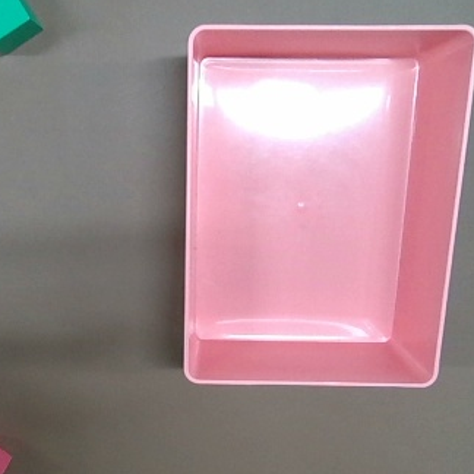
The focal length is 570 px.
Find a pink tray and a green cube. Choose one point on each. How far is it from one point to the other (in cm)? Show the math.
Pink tray: at (329, 129), depth ~ 58.2 cm
Green cube: at (0, 15), depth ~ 52.2 cm
Gap across the image ~ 33.4 cm
Depth gap = 58.2 - 52.2 = 6.0 cm
Total distance = sqrt(gap across the image**2 + depth gap**2) = sqrt(33.4**2 + 6.0**2) = 33.9 cm
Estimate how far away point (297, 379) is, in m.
0.549
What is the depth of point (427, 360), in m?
0.549
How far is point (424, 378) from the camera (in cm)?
54.3
